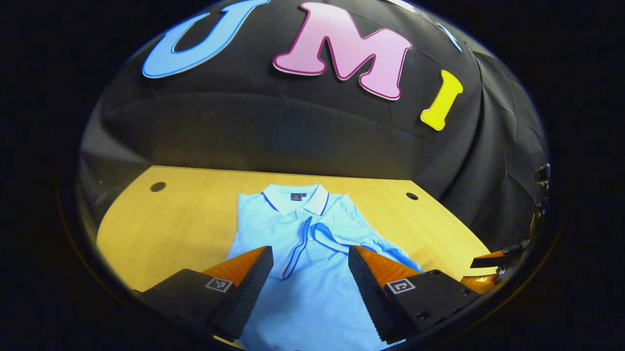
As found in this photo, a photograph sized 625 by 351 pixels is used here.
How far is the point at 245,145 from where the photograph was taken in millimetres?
385

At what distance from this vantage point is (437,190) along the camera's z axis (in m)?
0.664

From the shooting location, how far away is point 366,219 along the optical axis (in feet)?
1.097

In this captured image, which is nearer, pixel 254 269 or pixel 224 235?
pixel 254 269

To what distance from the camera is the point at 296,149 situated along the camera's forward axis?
1.395 feet

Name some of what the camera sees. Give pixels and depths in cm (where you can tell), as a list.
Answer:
- light blue short-sleeved polo shirt (303, 254): 22.1 cm
- pale wooden table (175, 219)

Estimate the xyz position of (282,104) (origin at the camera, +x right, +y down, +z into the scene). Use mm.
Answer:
(-70, -187, 327)

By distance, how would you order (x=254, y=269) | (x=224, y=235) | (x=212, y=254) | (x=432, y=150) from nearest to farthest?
(x=254, y=269)
(x=212, y=254)
(x=224, y=235)
(x=432, y=150)

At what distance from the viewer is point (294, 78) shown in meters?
0.287

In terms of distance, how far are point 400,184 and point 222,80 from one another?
2.250ft

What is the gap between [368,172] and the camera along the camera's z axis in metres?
0.529

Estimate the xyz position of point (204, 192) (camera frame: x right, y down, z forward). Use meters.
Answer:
(-0.255, 0.044, 0.309)

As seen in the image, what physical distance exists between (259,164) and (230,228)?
0.241m

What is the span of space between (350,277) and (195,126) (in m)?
0.488

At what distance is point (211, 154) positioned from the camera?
37.4 centimetres

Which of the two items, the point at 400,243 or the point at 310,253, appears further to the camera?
the point at 400,243

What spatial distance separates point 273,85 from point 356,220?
1.254 ft

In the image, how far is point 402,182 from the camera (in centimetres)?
57.5
